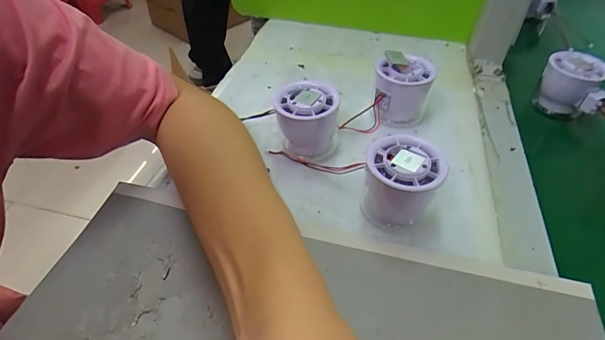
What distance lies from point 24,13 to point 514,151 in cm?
40.2

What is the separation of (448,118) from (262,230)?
0.29 metres

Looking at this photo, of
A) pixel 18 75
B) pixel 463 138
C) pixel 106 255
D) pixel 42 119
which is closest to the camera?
pixel 18 75

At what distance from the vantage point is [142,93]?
269 millimetres

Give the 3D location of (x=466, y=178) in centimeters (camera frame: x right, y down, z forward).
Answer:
(14.8, 0.7, 33.4)

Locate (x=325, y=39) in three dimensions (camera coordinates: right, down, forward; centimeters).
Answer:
(3.6, -20.9, 59.1)

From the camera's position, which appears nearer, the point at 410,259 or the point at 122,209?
the point at 410,259

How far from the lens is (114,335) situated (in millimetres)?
226

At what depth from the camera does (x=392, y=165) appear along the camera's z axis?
0.27 metres

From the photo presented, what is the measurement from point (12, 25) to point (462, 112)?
0.39 m

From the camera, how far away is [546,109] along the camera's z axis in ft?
1.40

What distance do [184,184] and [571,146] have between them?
1.390 ft

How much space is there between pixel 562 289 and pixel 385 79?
0.22m

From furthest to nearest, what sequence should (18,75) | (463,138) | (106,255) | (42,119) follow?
1. (463,138)
2. (106,255)
3. (42,119)
4. (18,75)

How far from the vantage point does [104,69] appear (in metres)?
0.25

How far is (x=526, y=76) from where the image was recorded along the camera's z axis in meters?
0.73

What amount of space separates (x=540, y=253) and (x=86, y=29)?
36.5cm

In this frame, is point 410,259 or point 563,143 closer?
point 410,259

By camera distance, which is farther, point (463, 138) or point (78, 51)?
point (463, 138)

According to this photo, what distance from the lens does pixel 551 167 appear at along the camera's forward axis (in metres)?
0.45

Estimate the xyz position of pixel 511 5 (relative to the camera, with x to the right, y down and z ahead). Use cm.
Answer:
(24.6, -19.4, 43.6)

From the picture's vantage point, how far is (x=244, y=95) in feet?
1.48

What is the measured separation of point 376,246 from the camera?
0.28 m
